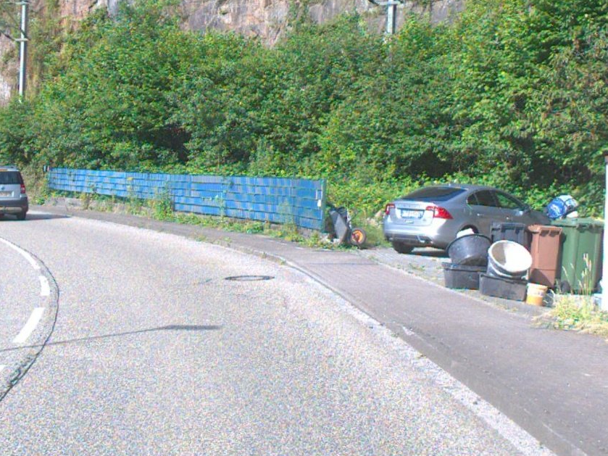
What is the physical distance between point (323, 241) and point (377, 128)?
405 inches

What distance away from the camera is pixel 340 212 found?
991 inches

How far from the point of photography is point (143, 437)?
7.12 m

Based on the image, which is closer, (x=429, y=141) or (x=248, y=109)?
(x=429, y=141)

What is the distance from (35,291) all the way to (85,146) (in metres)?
26.3

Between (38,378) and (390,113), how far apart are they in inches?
1001

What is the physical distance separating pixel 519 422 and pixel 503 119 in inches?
886

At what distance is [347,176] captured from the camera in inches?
1393

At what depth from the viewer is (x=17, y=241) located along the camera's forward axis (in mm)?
26971

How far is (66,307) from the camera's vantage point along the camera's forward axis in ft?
46.7

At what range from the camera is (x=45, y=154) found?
4423 cm

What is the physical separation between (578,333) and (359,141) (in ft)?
77.4

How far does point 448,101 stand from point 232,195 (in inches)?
278

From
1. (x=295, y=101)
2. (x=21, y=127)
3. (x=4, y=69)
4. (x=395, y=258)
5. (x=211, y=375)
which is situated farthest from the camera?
(x=4, y=69)

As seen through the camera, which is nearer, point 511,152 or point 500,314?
point 500,314

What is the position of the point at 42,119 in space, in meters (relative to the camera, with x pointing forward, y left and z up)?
(47.19, 10.71, 4.22)

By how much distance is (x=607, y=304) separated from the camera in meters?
14.0

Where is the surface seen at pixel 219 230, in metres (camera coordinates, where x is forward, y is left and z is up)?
(28.95, 2.10, -0.07)

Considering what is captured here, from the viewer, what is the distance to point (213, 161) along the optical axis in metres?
38.0

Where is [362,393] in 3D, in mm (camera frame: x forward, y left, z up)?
(8722, -429, -1160)

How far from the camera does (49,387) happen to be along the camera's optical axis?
8817 millimetres

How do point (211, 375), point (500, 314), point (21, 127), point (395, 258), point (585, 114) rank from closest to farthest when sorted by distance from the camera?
1. point (211, 375)
2. point (500, 314)
3. point (395, 258)
4. point (585, 114)
5. point (21, 127)
